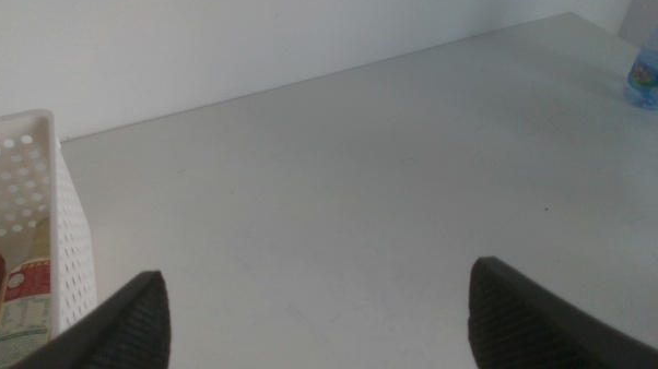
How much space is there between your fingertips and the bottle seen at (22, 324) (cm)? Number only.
30.8

